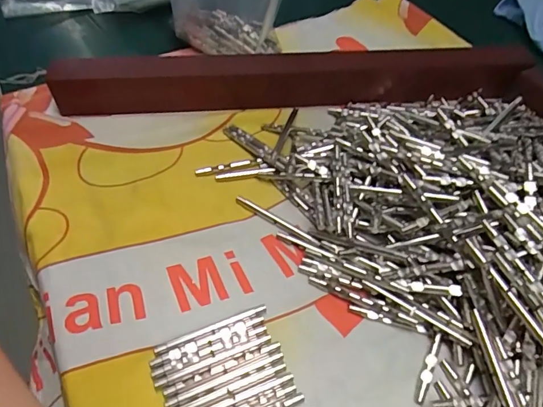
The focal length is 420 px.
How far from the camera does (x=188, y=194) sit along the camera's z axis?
0.995ft

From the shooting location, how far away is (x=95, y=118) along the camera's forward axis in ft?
1.132

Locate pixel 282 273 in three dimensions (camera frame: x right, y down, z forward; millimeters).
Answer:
(7, 46, 274)

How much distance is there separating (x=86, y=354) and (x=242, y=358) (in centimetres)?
8.9

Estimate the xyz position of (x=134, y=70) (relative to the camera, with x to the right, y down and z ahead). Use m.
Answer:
(-0.105, -0.103, 0.319)

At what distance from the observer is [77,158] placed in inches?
12.37

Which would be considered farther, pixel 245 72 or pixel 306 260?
pixel 245 72

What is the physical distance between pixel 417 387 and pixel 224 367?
108 mm

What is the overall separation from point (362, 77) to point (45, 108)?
0.267 m

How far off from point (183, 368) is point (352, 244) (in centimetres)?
12.8

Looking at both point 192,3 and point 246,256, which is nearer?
point 246,256

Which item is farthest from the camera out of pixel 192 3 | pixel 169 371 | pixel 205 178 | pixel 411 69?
pixel 192 3

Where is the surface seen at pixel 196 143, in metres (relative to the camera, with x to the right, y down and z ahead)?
(-0.060, -0.048, 0.335)

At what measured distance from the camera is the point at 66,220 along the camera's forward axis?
0.285 meters

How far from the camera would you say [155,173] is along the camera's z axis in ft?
1.035

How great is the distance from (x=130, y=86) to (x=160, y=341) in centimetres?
19.9

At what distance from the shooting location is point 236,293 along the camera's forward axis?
0.261 m

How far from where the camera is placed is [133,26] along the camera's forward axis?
1.410 ft

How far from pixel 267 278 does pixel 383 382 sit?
0.091 meters

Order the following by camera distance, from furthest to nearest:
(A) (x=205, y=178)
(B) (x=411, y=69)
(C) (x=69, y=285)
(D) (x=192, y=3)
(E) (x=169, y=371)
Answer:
(D) (x=192, y=3) > (B) (x=411, y=69) > (A) (x=205, y=178) > (C) (x=69, y=285) > (E) (x=169, y=371)

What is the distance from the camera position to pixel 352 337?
25.1 cm

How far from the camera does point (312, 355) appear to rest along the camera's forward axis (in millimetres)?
242

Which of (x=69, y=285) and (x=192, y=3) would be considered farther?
(x=192, y=3)
